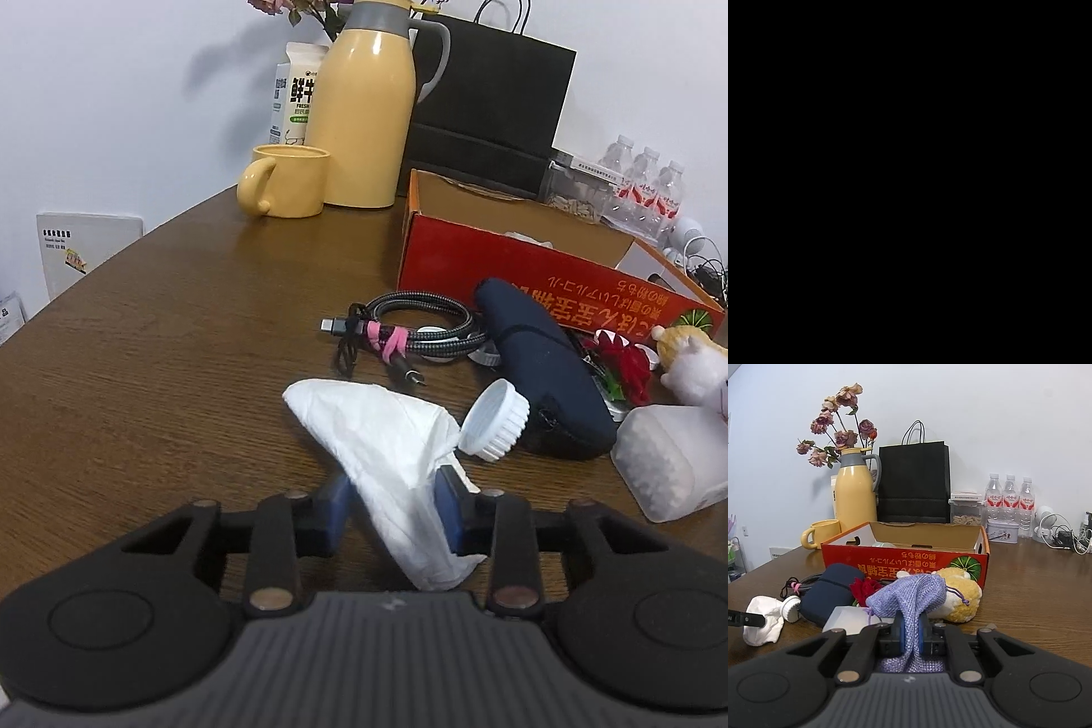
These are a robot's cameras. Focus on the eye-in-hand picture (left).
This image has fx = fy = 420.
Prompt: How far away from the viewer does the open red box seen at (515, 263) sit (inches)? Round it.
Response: Roughly 12 in from the viewpoint.

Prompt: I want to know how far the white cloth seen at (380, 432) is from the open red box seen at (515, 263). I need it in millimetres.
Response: Close to 208 mm.

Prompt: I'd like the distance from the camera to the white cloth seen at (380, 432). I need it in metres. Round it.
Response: Looks like 0.16 m.

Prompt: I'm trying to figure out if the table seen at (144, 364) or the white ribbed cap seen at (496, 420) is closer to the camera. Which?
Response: The white ribbed cap is the nearer one.

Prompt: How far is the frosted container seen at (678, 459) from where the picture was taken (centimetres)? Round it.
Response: Its depth is about 17 cm.

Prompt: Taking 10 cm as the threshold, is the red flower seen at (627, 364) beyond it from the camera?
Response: Yes.

